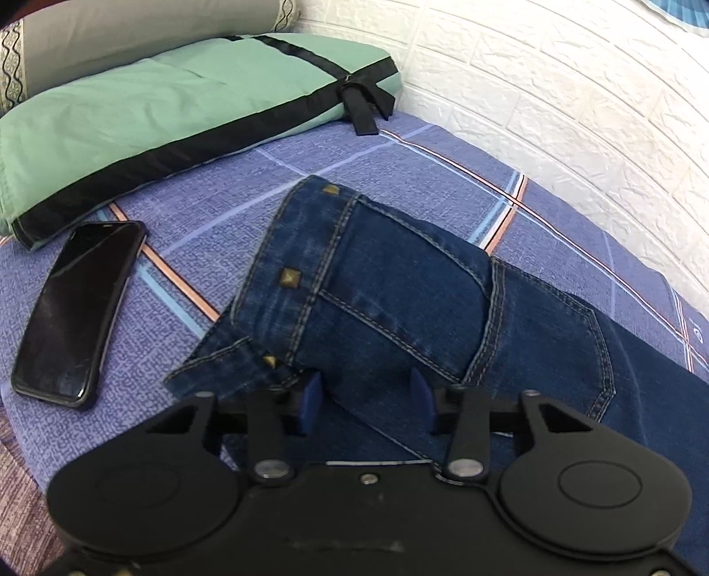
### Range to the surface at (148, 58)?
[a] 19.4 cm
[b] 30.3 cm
[b] 30.3 cm

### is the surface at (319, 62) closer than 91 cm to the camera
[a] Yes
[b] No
[a] Yes

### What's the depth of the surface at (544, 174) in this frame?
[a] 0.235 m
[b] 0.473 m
[b] 0.473 m

